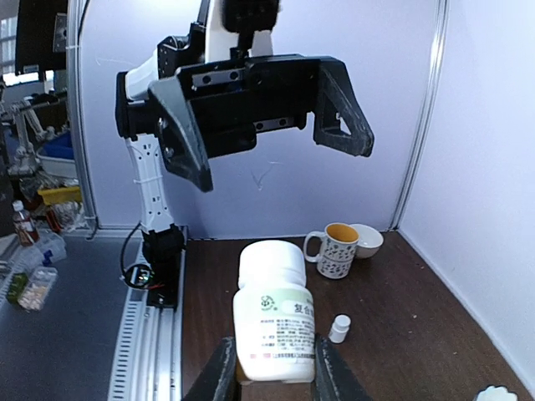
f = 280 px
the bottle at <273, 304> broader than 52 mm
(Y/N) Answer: N
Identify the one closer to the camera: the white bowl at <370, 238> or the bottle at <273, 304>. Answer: the bottle
